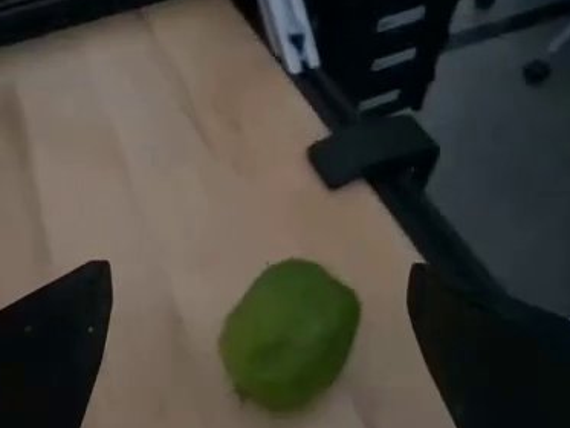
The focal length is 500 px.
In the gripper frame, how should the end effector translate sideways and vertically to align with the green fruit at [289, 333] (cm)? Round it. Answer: Move the gripper 1 cm to the right and 4 cm down.
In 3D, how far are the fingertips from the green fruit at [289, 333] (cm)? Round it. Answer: It's 5 cm.
